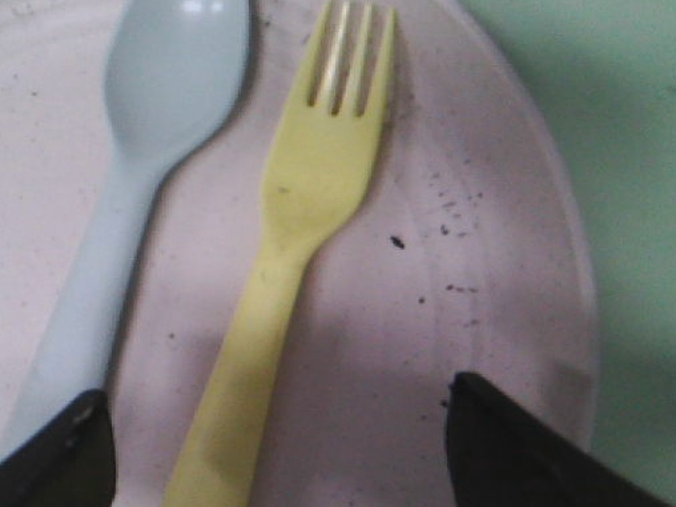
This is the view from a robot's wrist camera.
### How far apart sideways are the gripper tips and the speckled cream-white round plate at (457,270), and in what direction? Reply in plain English.
Best guess: 3.9 cm right.

### how far the fork from gripper fingers
Reply in plain English.
That's about 6.5 cm.

### How far forward, along the gripper's axis, is the speckled cream-white round plate from the tips of the jaws? Reply in plain English.
About 4.3 cm, forward only.

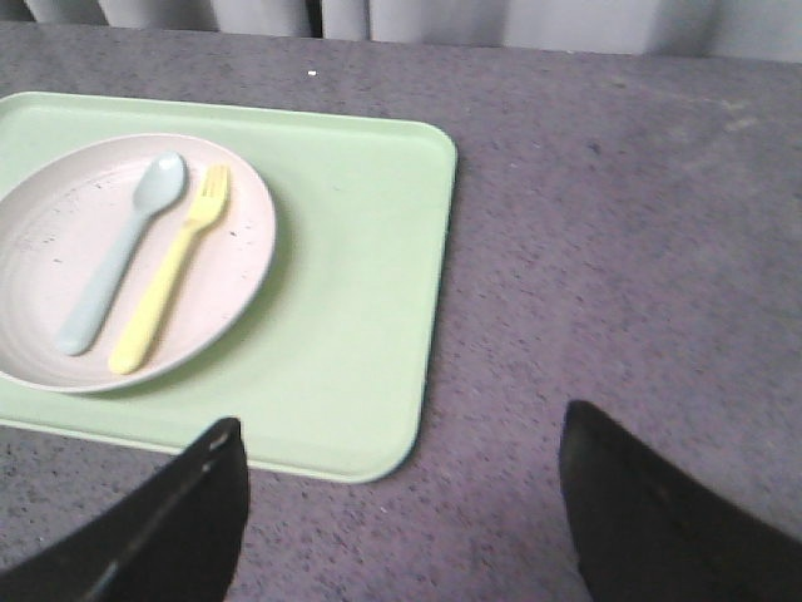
### How far apart sideways are the gripper tips and the speckled cream-white round plate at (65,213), and in what direction? Reply in plain English.
Best guess: 24.1 cm left.

### how far the fork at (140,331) from gripper fingers
Reply in plain English.
That's about 29.8 cm.

### How far forward, along the gripper's axis, is the speckled cream-white round plate from the tips of the jaws? Reply in plain English.
About 33.2 cm, forward only.

